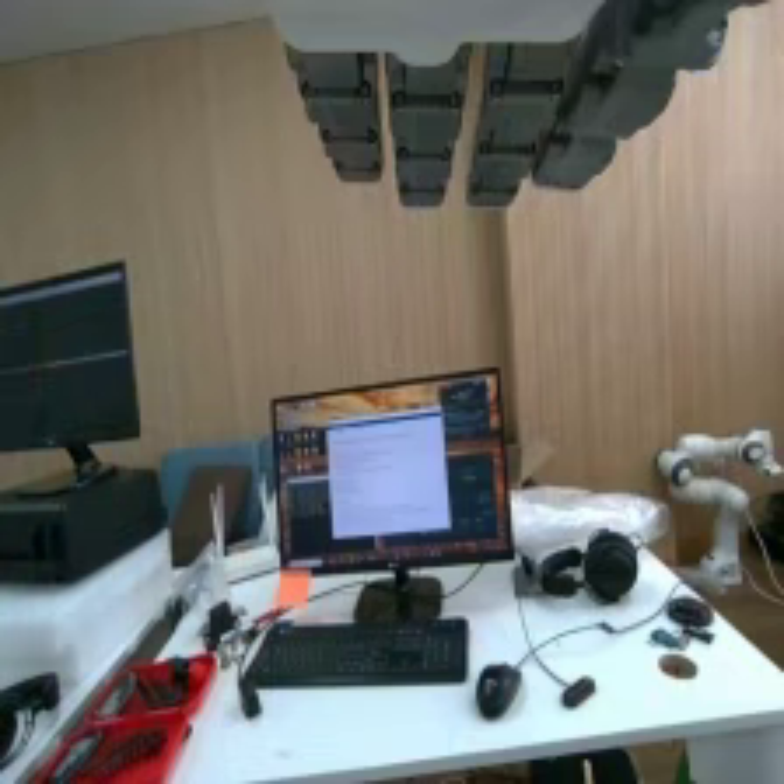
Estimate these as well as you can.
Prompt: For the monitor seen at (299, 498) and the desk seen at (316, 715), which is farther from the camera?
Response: monitor

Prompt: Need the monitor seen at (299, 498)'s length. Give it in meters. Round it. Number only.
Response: 0.52

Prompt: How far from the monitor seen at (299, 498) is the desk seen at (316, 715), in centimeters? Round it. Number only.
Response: 38

